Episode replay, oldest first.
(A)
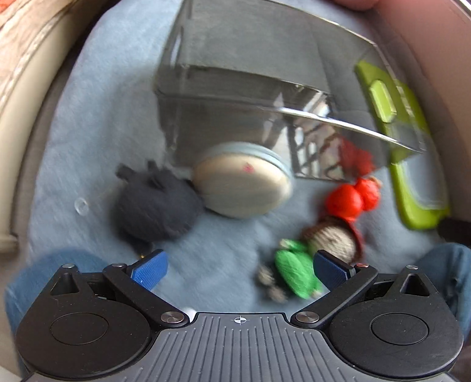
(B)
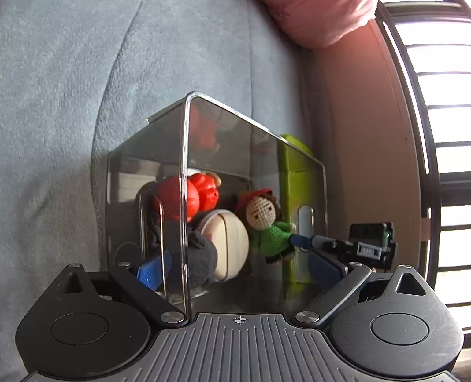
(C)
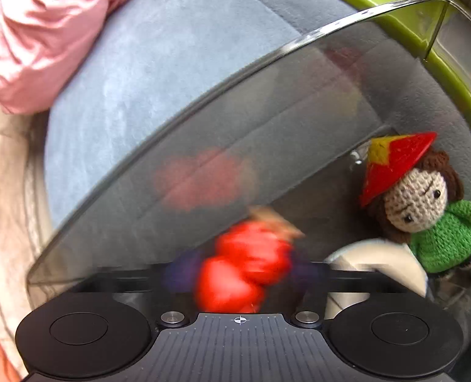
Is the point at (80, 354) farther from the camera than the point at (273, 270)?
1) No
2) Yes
1
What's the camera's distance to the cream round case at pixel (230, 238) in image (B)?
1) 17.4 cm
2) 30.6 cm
2
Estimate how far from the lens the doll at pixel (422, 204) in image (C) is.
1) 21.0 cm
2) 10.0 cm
2
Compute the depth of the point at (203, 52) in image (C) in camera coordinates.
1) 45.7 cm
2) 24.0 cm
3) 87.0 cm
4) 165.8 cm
2
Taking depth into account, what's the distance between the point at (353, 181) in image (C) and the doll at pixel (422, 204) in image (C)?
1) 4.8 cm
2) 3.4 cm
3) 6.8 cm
3
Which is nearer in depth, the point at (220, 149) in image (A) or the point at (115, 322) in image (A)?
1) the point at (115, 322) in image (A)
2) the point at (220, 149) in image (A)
1
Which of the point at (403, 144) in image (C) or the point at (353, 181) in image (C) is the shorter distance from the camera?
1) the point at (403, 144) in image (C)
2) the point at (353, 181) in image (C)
1
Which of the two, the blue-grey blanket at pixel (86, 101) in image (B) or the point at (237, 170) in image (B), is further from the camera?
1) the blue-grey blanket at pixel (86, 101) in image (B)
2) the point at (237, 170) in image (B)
2
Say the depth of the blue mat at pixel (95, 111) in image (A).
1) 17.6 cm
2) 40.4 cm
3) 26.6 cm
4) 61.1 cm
3
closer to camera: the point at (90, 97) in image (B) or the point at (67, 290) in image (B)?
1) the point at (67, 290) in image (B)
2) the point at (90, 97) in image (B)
1
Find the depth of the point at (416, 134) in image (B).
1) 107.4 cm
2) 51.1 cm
2
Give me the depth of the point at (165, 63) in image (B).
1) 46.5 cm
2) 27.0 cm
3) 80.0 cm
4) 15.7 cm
2
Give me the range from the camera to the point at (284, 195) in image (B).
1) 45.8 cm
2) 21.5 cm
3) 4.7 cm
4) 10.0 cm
1
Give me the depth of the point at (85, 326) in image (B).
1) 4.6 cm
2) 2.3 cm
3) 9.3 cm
1
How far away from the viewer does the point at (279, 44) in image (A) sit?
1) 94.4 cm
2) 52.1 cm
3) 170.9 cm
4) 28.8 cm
4
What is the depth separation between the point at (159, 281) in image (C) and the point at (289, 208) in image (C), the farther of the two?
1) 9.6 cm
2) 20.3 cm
1
